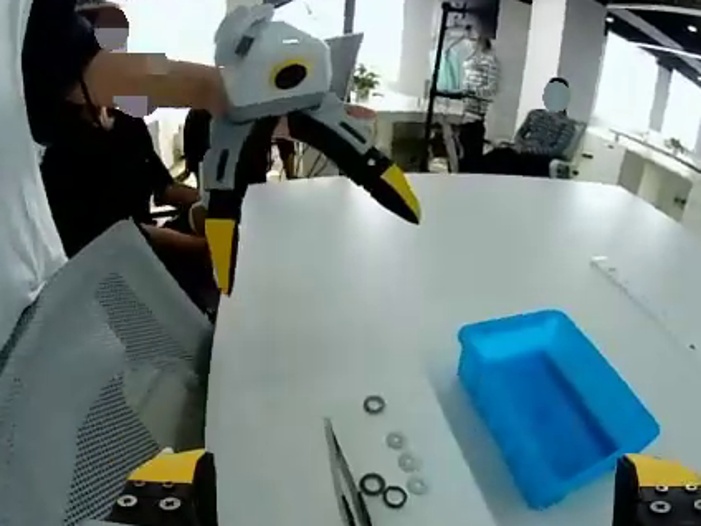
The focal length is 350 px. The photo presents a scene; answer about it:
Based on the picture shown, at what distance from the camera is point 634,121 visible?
11.760ft

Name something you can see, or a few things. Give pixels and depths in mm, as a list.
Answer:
- container [582,462]: 206 mm
- washers [372,483]: 219 mm

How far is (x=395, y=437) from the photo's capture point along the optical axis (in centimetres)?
25.4

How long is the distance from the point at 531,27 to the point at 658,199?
2.707 m

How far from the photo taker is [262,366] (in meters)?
0.326

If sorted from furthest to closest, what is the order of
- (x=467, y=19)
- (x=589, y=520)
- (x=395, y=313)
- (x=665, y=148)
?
(x=665, y=148), (x=467, y=19), (x=395, y=313), (x=589, y=520)

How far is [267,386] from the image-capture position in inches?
11.98

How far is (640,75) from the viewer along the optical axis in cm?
326.5

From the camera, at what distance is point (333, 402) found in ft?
0.943

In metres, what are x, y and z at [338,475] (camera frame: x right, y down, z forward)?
(-0.016, 0.157, 0.227)

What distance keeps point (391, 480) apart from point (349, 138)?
0.866ft

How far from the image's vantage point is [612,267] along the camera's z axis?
0.475 meters

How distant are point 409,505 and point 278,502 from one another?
0.315 ft

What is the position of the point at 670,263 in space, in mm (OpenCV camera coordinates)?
(644, -20, 492)

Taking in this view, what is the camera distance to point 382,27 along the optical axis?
3432 millimetres

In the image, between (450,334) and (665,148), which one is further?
(665,148)

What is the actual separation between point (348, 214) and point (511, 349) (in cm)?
40.2

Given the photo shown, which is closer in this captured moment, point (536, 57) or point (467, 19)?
point (467, 19)
